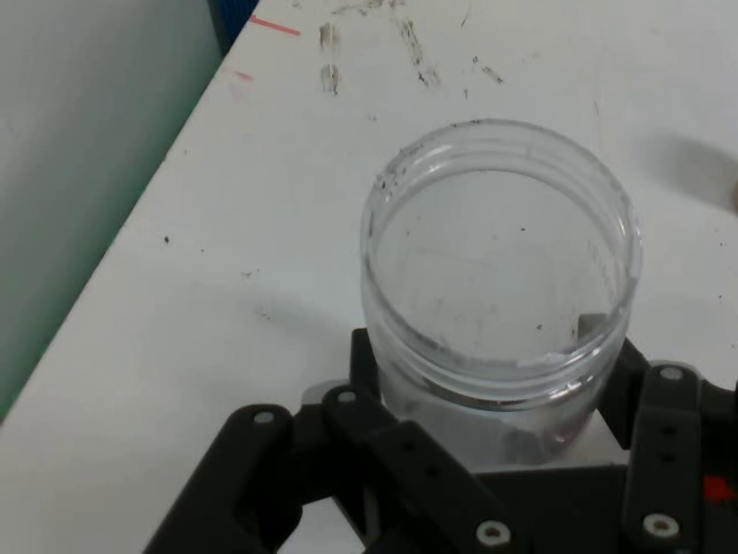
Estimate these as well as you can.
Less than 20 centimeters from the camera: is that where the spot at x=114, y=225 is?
no
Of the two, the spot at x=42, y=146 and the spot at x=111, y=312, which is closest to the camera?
the spot at x=111, y=312
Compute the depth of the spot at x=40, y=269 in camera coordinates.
roughly 51.9 centimeters
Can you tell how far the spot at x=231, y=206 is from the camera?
roughly 35.4 centimeters
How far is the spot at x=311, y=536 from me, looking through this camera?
roughly 28.9 centimeters
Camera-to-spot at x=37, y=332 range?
roughly 53.5 centimeters
